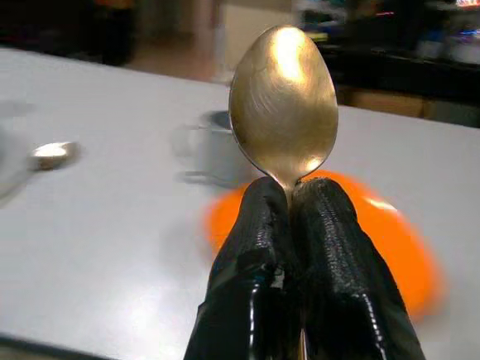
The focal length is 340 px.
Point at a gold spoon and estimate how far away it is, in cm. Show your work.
Location: (283, 104)
Opposite edges: (244, 55), (327, 157)
Span in pixels = √((327 - 244)² + (157 - 55)²) = 132 px
Actual span ≈ 4.6 cm
Depth = focal length × actual span / span in pixels = 340 × 4.6 / 132 = 11.8 cm
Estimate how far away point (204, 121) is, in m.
0.419
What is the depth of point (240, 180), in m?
0.431
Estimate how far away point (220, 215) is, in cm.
36.1
